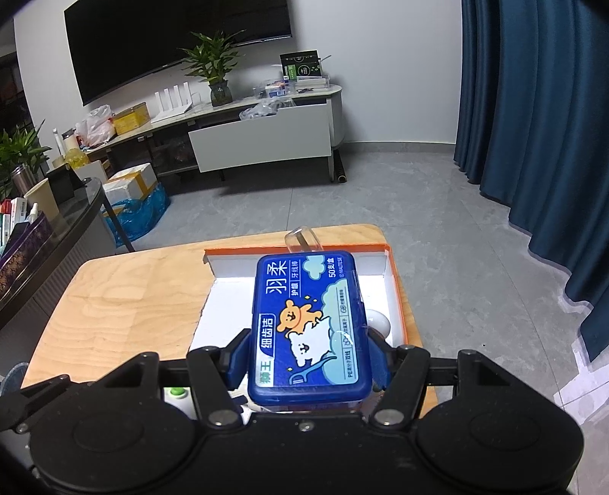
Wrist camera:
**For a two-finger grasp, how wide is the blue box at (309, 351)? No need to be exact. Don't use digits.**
two inches

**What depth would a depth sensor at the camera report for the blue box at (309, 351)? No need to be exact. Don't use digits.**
five inches

